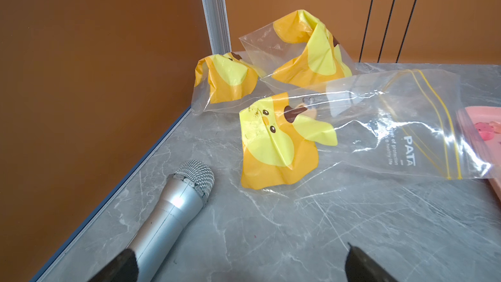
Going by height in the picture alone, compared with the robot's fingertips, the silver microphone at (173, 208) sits higher.
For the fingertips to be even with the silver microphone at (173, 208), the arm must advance 8.8 centimeters.
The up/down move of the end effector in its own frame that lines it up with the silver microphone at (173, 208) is 5.7 centimeters down.
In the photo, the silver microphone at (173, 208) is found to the left of the gripper.
